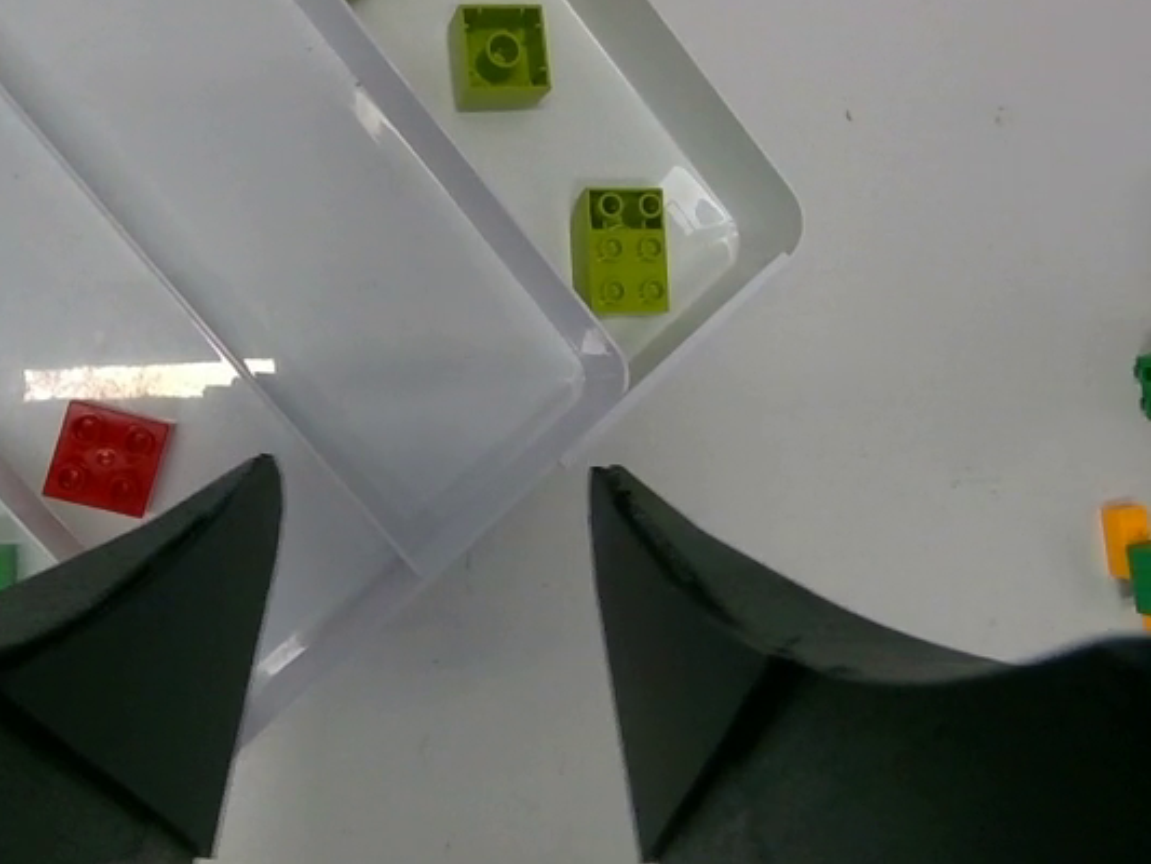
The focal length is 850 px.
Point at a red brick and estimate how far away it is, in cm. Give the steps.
Location: (106, 459)
Endpoints: (57, 445), (158, 474)
Size in the image = √((158 - 57)² + (474 - 445)²) = 105 px
Physical size ≈ 3.2 cm
Distance = focal length · physical size / size in the image = 850 · 3.2 / 105 = 25.9 cm
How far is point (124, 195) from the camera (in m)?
0.291
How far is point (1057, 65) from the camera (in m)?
0.394
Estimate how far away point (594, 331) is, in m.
0.305
